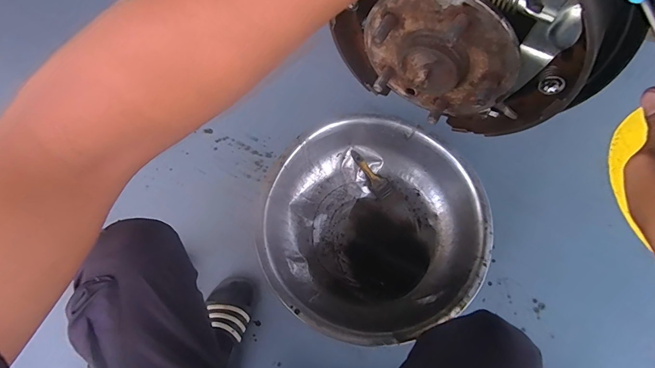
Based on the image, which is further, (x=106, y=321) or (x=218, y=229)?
(x=218, y=229)

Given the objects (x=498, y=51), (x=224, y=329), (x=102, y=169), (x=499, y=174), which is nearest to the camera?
(x=102, y=169)

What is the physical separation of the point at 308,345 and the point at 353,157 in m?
0.467

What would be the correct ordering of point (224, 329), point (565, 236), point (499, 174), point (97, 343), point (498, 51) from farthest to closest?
point (499, 174)
point (565, 236)
point (224, 329)
point (97, 343)
point (498, 51)

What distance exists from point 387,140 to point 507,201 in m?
0.402

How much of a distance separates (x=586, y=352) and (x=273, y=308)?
2.205 feet

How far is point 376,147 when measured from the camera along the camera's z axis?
977 mm

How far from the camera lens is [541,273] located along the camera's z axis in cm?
92.3

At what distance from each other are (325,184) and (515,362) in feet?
2.057

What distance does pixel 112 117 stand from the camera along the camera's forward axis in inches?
6.46

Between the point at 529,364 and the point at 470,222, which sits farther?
the point at 470,222

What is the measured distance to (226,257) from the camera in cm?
90.0

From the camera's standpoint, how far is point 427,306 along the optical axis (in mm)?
796

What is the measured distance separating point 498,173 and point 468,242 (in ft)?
1.166

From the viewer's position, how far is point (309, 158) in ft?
2.949

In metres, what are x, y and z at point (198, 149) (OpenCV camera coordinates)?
(-0.370, -0.100, 1.029)

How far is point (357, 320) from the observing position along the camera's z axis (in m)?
0.791

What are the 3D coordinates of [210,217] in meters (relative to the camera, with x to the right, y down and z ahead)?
(-0.312, 0.089, 0.961)

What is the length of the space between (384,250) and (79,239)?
80.8 cm

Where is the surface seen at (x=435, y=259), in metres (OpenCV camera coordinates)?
(0.262, 0.183, 0.875)

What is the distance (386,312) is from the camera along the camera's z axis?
2.687 ft

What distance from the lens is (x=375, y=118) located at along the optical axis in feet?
2.821

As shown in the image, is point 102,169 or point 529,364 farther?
point 529,364
